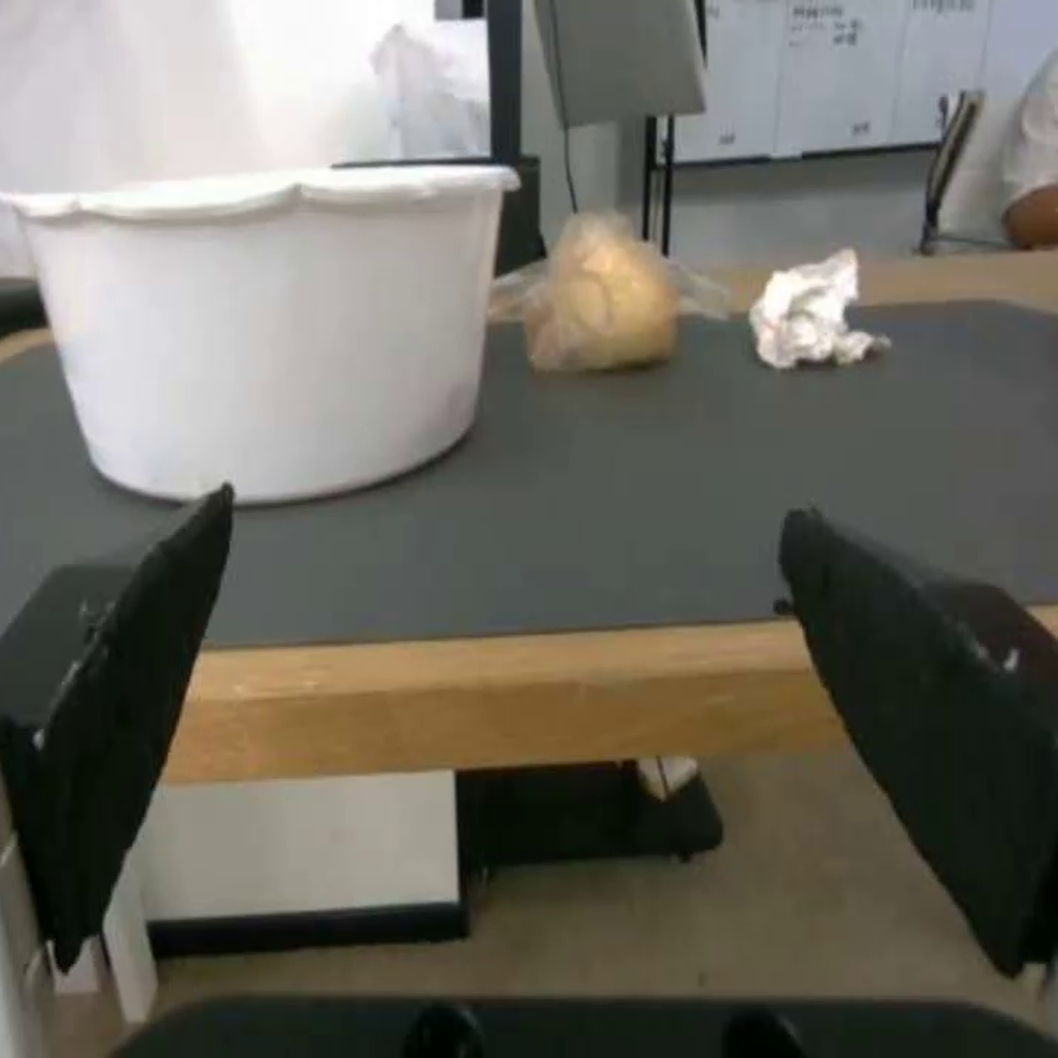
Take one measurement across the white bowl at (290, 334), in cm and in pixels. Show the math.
Physical span ≈ 18.1 cm
Edge pixels: (60, 354), (484, 319)
Span in pixels = √((484 - 60)² + (354 - 319)²) = 425 px
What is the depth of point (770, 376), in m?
0.423
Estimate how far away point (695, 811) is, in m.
1.214
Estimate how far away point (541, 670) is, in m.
0.205
